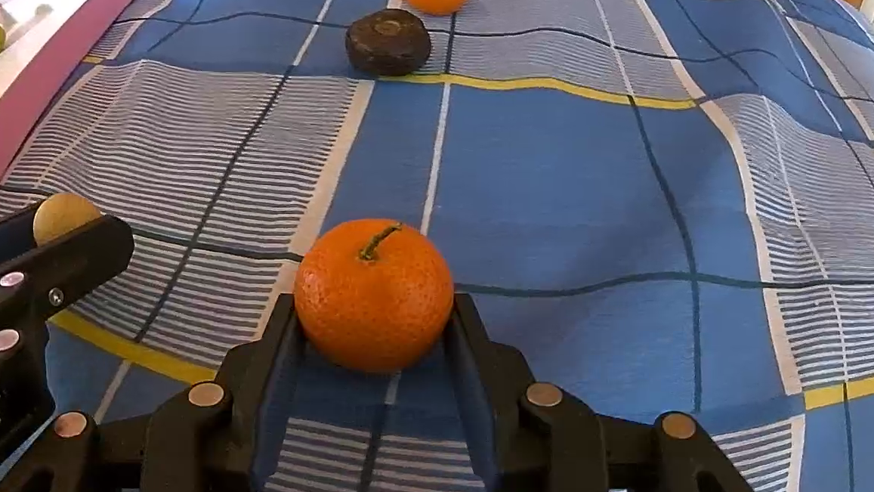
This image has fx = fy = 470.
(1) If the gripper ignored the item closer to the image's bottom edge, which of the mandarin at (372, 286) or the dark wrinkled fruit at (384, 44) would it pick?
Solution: the dark wrinkled fruit
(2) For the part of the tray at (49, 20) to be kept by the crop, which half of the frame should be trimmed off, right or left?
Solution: right
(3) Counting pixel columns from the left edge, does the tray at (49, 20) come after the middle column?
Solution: no
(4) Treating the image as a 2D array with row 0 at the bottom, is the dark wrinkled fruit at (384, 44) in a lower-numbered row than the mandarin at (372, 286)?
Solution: no
